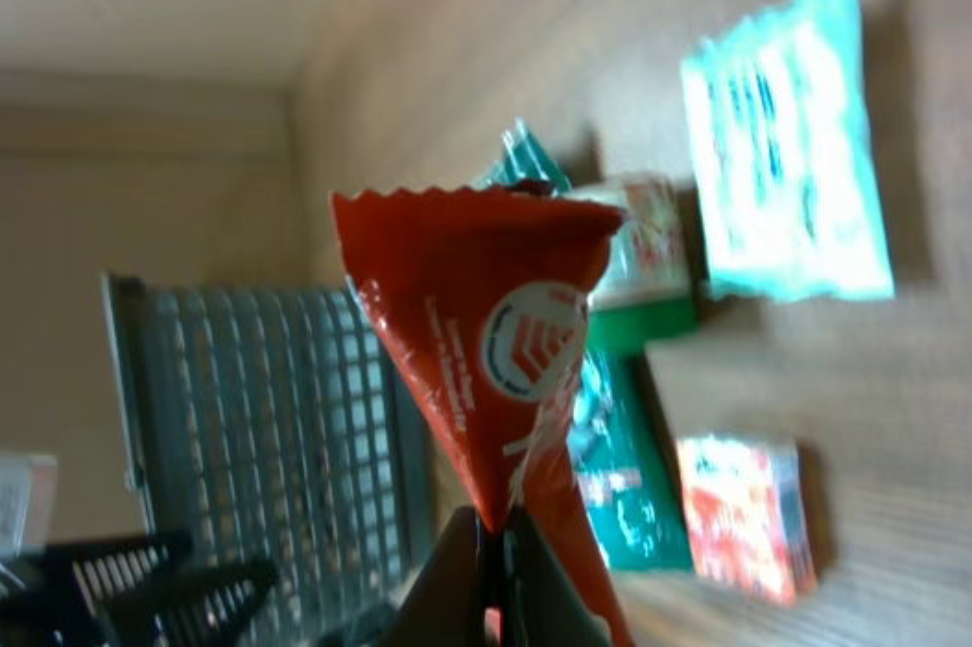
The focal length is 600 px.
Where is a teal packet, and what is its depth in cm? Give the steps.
Position in the image: (771, 76)
Edges: (694, 159), (868, 138)
Apparent size = sqrt((868 - 694)**2 + (159 - 138)**2) = 175 px
Real size ~ 7.1 cm
Depth = focal length * real size / apparent size = 600 * 7.1 / 175 = 24.3 cm
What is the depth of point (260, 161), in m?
0.945
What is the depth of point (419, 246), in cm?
8.4
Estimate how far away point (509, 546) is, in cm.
7.6
